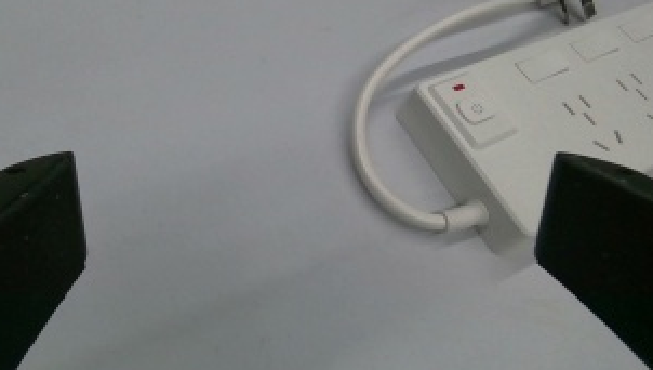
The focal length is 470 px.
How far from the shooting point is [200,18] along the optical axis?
0.25 metres

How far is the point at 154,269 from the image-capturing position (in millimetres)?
182

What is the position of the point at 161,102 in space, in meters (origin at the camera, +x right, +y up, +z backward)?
(-0.080, 0.039, -0.217)

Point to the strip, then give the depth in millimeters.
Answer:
(580,104), 249 millimeters

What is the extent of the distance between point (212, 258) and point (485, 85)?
0.512 feet

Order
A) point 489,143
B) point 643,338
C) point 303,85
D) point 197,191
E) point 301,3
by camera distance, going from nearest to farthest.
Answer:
point 643,338 < point 197,191 < point 489,143 < point 303,85 < point 301,3

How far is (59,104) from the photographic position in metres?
0.20

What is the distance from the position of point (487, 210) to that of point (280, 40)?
0.14 m

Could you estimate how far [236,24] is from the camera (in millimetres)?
252

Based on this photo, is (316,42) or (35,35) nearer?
(35,35)

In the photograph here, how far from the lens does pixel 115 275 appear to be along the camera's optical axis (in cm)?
17.7

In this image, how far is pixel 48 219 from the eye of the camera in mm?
75

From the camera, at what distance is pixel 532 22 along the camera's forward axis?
0.31m

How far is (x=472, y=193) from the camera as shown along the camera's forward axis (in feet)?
0.73

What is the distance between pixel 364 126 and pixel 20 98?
160mm

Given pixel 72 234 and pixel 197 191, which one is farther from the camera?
pixel 197 191

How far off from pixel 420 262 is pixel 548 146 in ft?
0.27

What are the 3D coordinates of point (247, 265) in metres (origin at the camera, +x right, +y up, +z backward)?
(-0.033, -0.033, -0.193)
